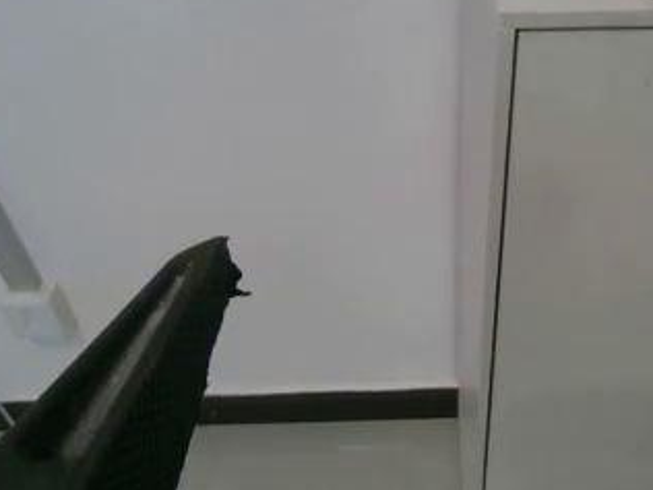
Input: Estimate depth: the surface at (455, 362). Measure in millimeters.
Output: 1017
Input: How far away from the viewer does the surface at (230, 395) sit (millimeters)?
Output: 1087
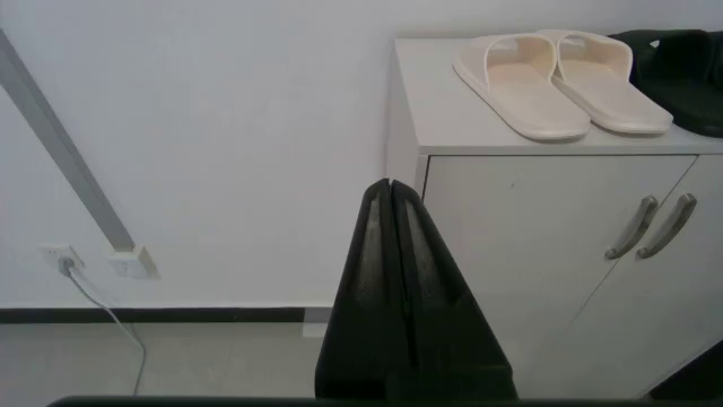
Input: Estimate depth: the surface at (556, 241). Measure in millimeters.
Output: 417
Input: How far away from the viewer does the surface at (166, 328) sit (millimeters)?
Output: 1020
